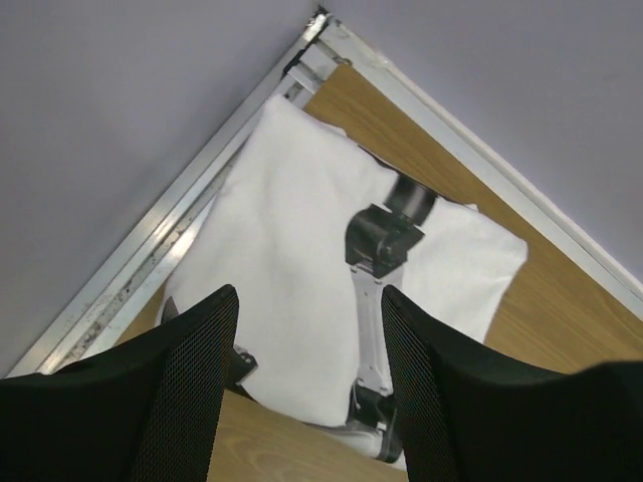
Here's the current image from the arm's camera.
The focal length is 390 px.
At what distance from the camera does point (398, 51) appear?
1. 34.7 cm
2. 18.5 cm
1.
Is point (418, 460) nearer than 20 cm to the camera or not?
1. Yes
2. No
1.
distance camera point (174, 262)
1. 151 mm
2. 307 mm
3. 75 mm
2.
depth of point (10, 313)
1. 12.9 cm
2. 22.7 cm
2.
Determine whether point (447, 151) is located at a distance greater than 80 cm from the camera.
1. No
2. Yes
1.
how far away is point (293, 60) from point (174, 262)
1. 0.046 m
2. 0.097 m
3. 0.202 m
3.
